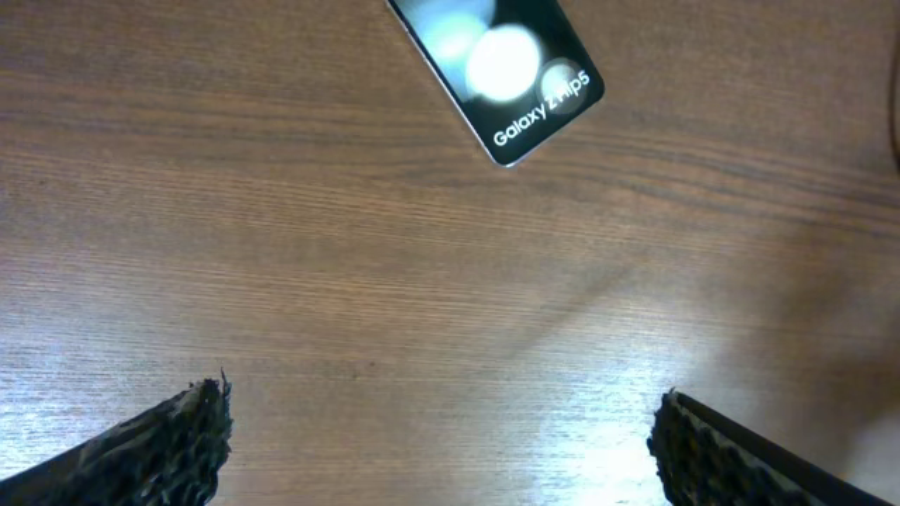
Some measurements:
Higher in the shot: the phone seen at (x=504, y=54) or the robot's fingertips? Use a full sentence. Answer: The phone seen at (x=504, y=54) is higher in the shot.
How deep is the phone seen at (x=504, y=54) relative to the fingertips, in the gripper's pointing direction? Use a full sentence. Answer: The axial distance from the jaws to the phone seen at (x=504, y=54) is 7.0 inches.
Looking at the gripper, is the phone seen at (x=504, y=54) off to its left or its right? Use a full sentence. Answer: The side of the gripper that the phone seen at (x=504, y=54) is on is the right.
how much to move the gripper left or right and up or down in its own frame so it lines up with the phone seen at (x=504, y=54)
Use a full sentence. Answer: To line the gripper up with the phone seen at (x=504, y=54) in its own frame, it should move 1.1 inches to the right and 2.4 inches up.
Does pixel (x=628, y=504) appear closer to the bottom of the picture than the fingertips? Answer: Yes.
